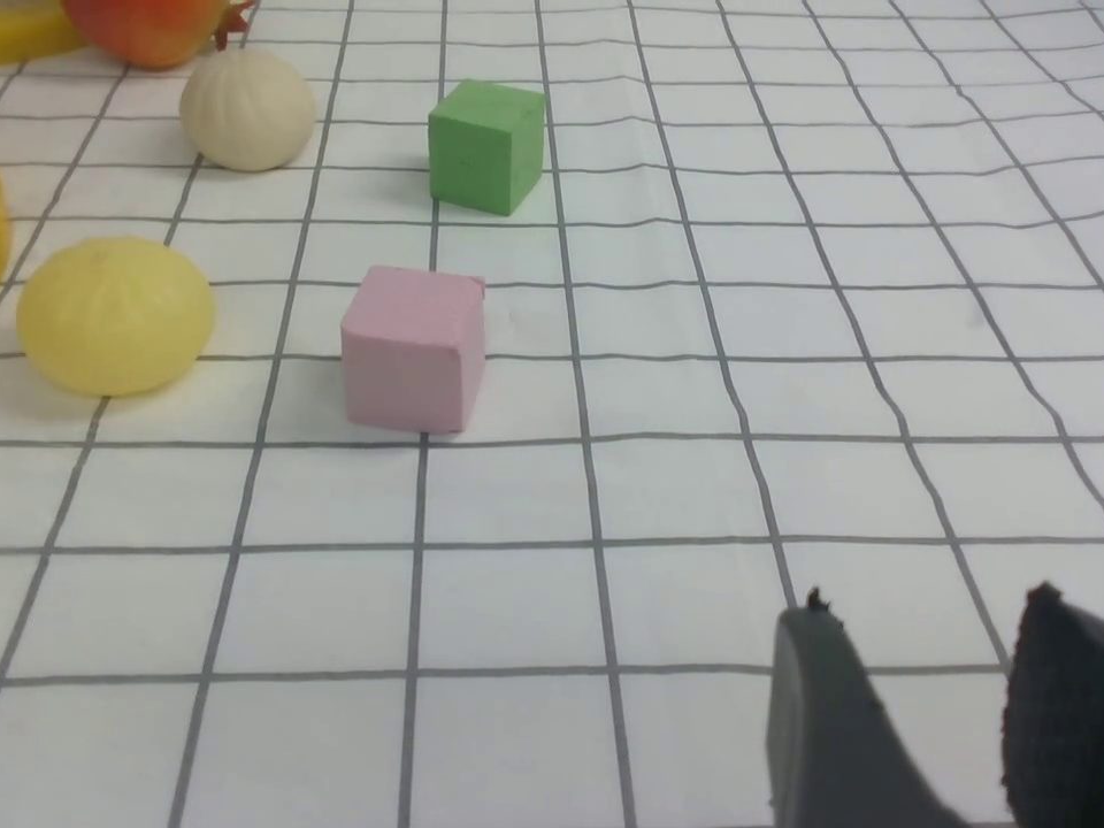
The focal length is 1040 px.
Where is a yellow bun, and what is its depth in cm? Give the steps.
Position in the image: (113, 317)
Endpoints: (115, 237), (115, 396)
Size in the image = 396 - 237 = 159 px
True size ~ 4.6 cm
Depth = focal length * true size / size in the image = 1040 * 4.6 / 159 = 30.1 cm
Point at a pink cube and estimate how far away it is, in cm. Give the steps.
Position in the image: (415, 314)
Endpoints: (403, 430), (420, 271)
Size in the image = sqrt((420 - 403)**2 + (430 - 271)**2) = 160 px
True size ~ 4.7 cm
Depth = focal length * true size / size in the image = 1040 * 4.7 / 160 = 30.6 cm
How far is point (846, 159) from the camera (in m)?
0.428
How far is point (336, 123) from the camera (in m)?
0.444
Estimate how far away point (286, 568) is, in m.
0.269
